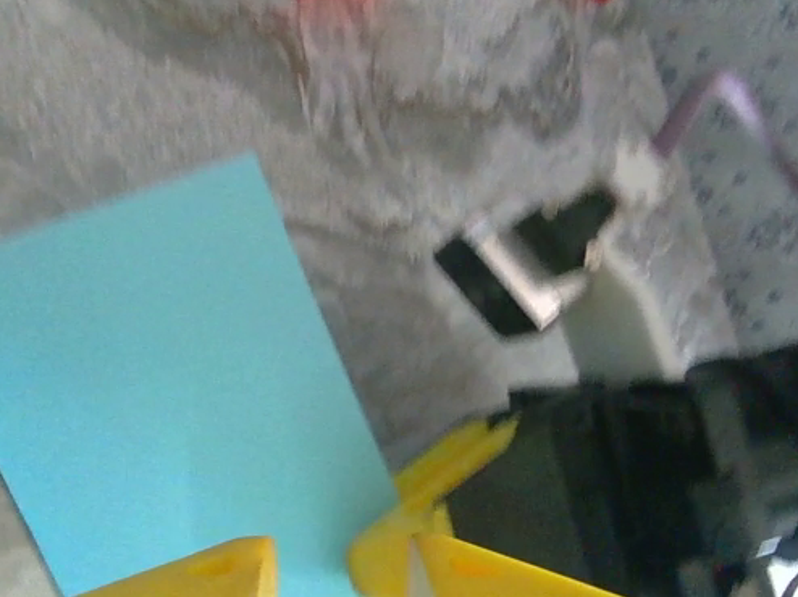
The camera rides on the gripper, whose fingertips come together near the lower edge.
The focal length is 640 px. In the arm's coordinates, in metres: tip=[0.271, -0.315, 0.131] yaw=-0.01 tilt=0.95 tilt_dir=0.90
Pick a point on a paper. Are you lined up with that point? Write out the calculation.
Paper: at (146, 381)
Going straight down, the gripper lands at: (79, 534)
Error right in the picture: about 0.016 m
Error up in the picture: about 0.045 m
Picture right, in the arm's axes = (cos(yaw), sin(yaw)) = (cos(-0.01), sin(-0.01)) = (1.000, -0.010)
Picture up, in the arm's axes = (-sin(yaw), cos(yaw)) = (0.010, 1.000)
Move = error right * picture right + error up * picture up = 0.016 * (1.000, -0.010) + 0.045 * (0.010, 1.000) = (0.016, 0.045) m
Goal = tip + move = (0.271, -0.315) + (0.016, 0.045) = (0.287, -0.270) m
Length of the move = sqrt(0.016^2 + 0.045^2) = 0.048 m
Lined up (within 0.02 m)? 0.048 >= 0.02, so no
